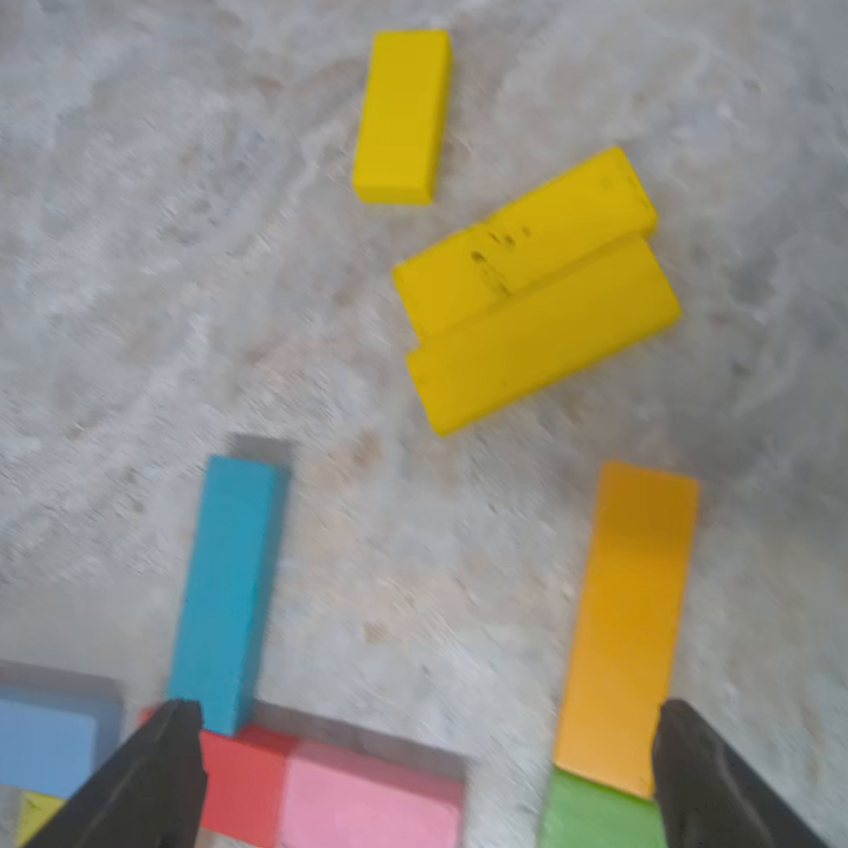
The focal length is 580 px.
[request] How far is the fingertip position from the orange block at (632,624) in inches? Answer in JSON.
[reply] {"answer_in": 4.3}
